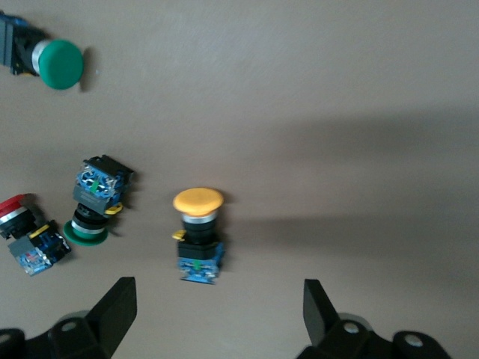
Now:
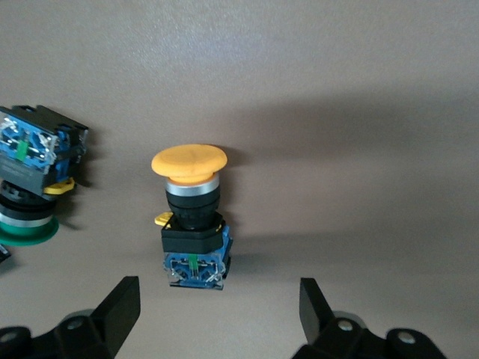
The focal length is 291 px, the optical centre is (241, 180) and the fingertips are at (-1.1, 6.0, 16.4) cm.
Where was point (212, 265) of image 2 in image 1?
[209, 267]
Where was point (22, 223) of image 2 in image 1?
[87, 231]
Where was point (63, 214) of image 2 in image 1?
[111, 225]
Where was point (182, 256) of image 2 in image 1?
[190, 260]
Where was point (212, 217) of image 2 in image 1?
[210, 236]
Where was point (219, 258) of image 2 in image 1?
[213, 263]
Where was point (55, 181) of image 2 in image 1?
[111, 205]
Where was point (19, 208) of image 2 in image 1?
[87, 221]
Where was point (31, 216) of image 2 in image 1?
[94, 227]
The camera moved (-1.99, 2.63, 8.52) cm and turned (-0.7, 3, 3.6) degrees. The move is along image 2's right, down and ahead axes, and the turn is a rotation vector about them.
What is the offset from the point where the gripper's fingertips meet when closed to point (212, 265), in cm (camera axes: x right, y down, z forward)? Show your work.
Same point in image 1: (209, 267)
Lens distortion: small
With the camera's turn undone = (209, 267) rotated by (0.7, -3, -3.6) degrees = (199, 266)
Parallax in x = 199 - 212 = -13 px
Pixels from centre = 199 - 241 = -42 px
Depth = (focal length · move right - pixels from centre · move ahead) / parallax = (291 · (-1.99) - (-42) · 8.52) / (-13) = (-579.09 - (-357.84)) / (-13) = -221.25 / (-13) = 17.0 cm
Right of the camera = (x - centre x) · depth / focal length = (212 - 241) · 17.0 / 291 = -1.7 cm
Down from the camera = (y - centre y) · depth / focal length = (265 - 180) · 17.0 / 291 = 5.0 cm
Offset = (right, down, depth) - fingertips = (-1.7, 5.0, 17.0) - (-1.1, 6.0, 16.4) = (-0.6, -1.0, 0.6) cm
Between the fingers? maybe
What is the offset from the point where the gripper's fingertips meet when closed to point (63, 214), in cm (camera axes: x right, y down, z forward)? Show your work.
Same point in image 1: (111, 225)
Lens distortion: small
With the camera's turn undone = (111, 225) rotated by (0.7, -3, -3.6) degrees = (96, 231)
Parallax in x = 96 - 63 = 33 px
Pixels from centre = 96 - 241 = -145 px
Depth = (focal length · move right - pixels from centre · move ahead) / parallax = (291 · (-1.99) - (-145) · 8.52) / 33 = (-579.09 - (-1235.4)) / 33 = 656.31 / 33 = 19.9 cm
Right of the camera = (x - centre x) · depth / focal length = (63 - 241) · 19.9 / 291 = -12.2 cm
Down from the camera = (y - centre y) · depth / focal length = (214 - 180) · 19.9 / 291 = 2.3 cm
Offset = (right, down, depth) - fingertips = (-12.2, 2.3, 19.9) - (-1.1, 6.0, 16.4) = (-11.1, -3.7, 3.5) cm
Between the fingers? no
